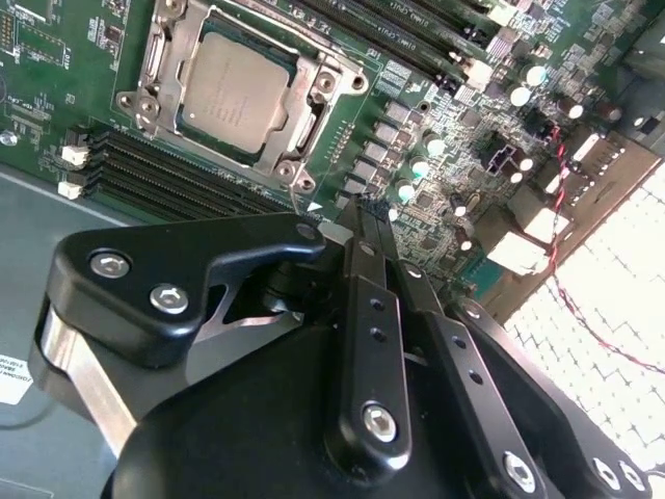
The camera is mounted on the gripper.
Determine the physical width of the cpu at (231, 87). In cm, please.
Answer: 4.4cm
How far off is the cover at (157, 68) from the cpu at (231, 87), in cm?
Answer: 3.3cm
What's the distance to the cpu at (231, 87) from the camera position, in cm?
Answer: 17.9cm
